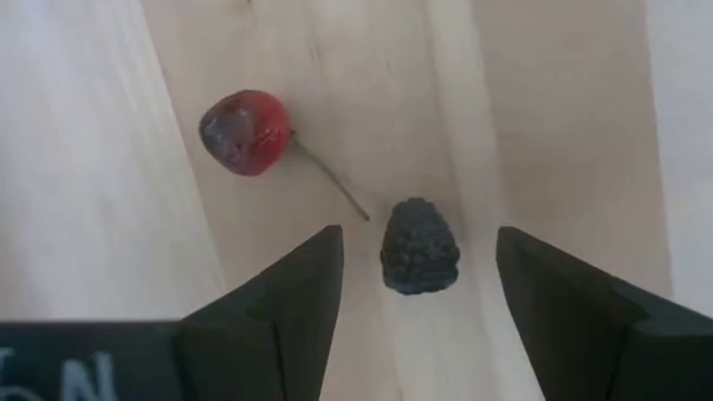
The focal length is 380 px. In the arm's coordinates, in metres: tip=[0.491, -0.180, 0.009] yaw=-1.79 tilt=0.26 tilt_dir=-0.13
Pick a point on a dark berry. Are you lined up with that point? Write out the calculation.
Dark berry: at (420, 246)
Where the gripper would land: (414, 252)
Gap right in the image ≈ 0.002 m
Gap up in the image ≈ 0.001 m
Image right, in the arm's axes = (cos(yaw), sin(yaw)) = (cos(-1.79), sin(-1.79)) = (-0.217, -0.976)
Image up, in the arm's axes = (-sin(yaw), cos(yaw)) = (0.976, -0.217)
Move = gap right × image right + gap up × image up = 0.002 × (-0.217, -0.976) + 0.001 × (0.976, -0.217) = (0.001, -0.002) m
Goal = tip + move = (0.491, -0.180) + (0.001, -0.002) = (0.492, -0.182) m
Distance to move = √(0.001² + (-0.002)²) = 0.002 m
Lined up (within 0.02 m)? 0.002 < 0.02, so yes
